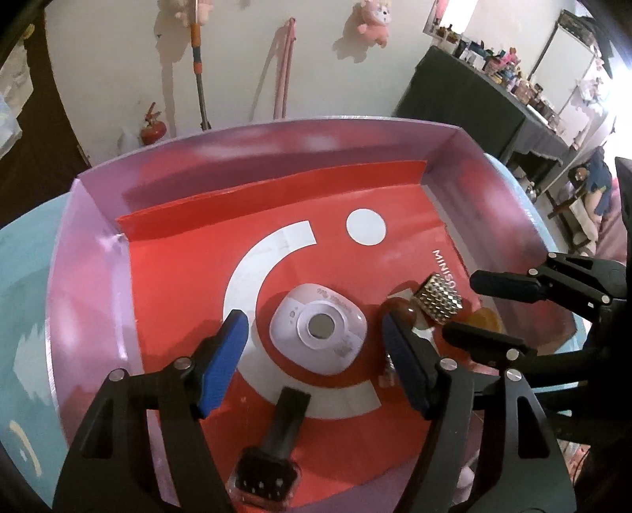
I'm wondering how far the spot at pixel 510,238 is from the spot at pixel 196,255. Give it in centimeters. No need to be exact. Say it as you would aloud.
=> twenty-five centimetres
For this image, determine the depth of the spot at pixel 196,255. Give it in centimeters. No need to be exact. Say it as you would aloud.
=> fifteen centimetres
Checking: how far is the dark table near 474,95 from the white-pink rounded case near 318,328? Give it in centimeters. No need to be exact. Say it as you would aloud.
=> one hundred twenty-four centimetres
Along the viewing direction, how far away is the dark table near 474,95? Give it in centimeters. No need to be exact. Say it as you would aloud.
=> seventy-seven centimetres
For the fire extinguisher near 152,128 and the white-pink rounded case near 318,328, which is farther from the camera?
=> the fire extinguisher
Tell me how far into the scene the dark nail polish bottle near 273,453 sits, measured from the camera. Give it in centimeters. No need to be exact. Say it as you would aloud.
=> nine centimetres
